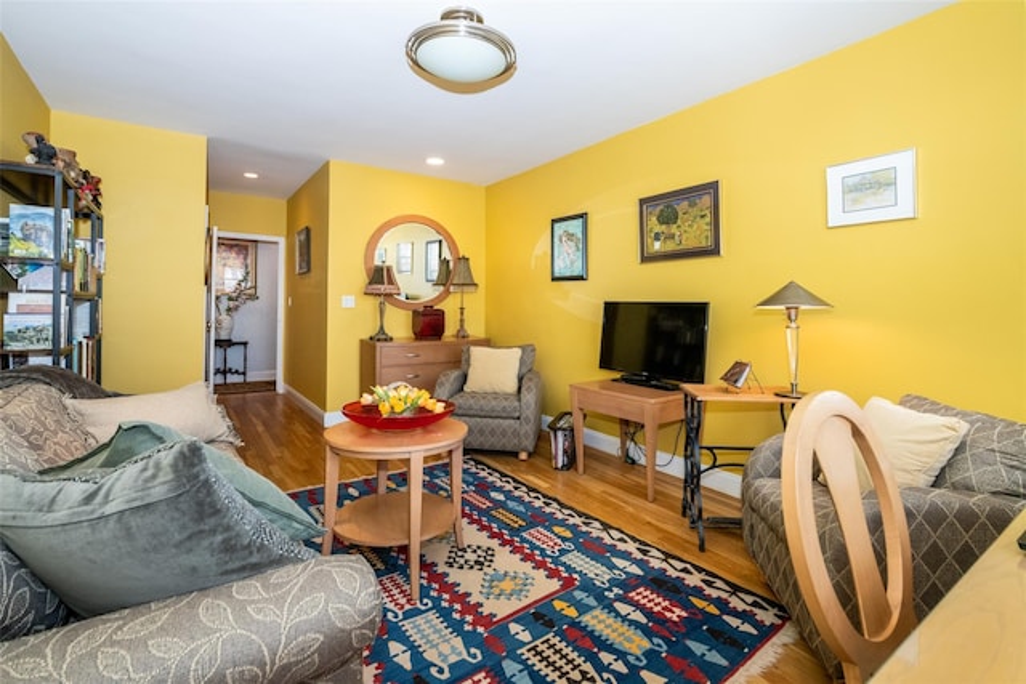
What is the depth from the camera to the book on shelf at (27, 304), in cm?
240.0
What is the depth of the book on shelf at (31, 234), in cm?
229.3
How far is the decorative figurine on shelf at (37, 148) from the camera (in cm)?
237.5
